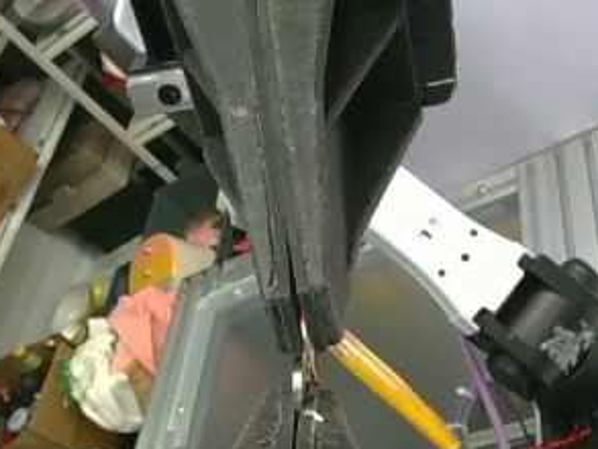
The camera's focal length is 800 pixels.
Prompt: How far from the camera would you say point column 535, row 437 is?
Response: Roughly 609 millimetres.

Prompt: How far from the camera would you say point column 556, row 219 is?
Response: Roughly 751 millimetres.

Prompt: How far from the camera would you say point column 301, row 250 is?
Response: Roughly 126 millimetres.

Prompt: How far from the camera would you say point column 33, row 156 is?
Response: Roughly 2533 millimetres.

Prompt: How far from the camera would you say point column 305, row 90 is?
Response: Roughly 132 millimetres.

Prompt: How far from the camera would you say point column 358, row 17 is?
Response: Roughly 168 millimetres.

